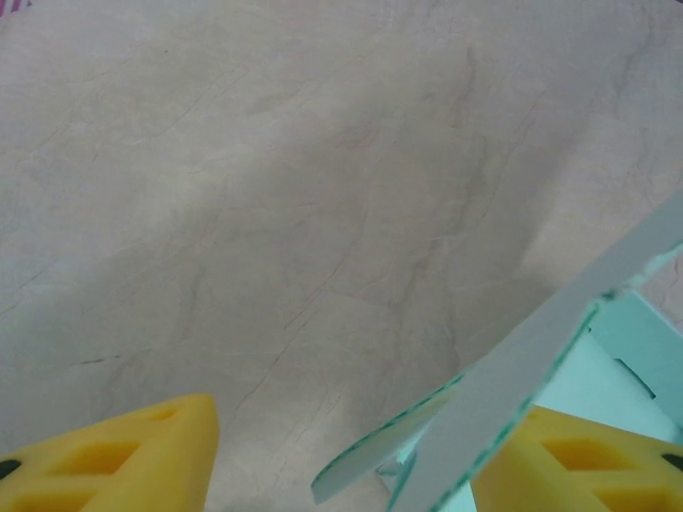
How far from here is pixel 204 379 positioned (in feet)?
0.671

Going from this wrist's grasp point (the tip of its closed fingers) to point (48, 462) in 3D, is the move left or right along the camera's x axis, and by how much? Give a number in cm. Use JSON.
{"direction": "left", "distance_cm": 4.5}

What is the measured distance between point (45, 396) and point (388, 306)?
0.173m

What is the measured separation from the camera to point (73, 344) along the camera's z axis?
20.4 centimetres

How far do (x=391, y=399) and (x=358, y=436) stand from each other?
2.5 cm

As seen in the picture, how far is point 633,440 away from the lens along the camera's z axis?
68 mm

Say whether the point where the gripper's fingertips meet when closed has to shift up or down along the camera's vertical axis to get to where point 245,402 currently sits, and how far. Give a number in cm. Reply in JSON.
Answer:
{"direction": "down", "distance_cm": 3.5}

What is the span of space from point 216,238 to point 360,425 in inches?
5.02

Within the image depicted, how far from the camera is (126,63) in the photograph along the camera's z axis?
29.2 cm

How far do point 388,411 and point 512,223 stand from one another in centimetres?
14.5

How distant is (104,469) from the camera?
7.3 centimetres

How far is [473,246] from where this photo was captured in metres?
0.257

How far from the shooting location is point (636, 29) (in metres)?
0.386

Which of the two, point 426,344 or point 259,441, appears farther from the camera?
point 426,344

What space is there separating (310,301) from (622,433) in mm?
171

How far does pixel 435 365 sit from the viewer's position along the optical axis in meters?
0.221

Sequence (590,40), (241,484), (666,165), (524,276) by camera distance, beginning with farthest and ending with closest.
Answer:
(590,40) > (666,165) > (524,276) > (241,484)

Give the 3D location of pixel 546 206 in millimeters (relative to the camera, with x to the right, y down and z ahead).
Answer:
(141, -34, 278)

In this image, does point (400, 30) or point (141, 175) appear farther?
point (400, 30)

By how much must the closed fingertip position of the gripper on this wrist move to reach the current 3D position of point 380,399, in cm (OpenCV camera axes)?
(2.2, 3.6, 11.7)

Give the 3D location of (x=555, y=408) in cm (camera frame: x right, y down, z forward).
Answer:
(11.5, 7.9, 21.7)

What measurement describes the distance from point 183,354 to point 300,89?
200 millimetres

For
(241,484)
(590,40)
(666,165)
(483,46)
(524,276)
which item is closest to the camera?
(241,484)

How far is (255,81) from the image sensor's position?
299 mm

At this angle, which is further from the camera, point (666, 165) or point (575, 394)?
point (666, 165)

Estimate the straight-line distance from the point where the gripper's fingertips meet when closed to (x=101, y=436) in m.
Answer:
0.046

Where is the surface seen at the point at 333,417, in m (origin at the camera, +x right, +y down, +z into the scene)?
(-0.001, 0.078, 0.203)
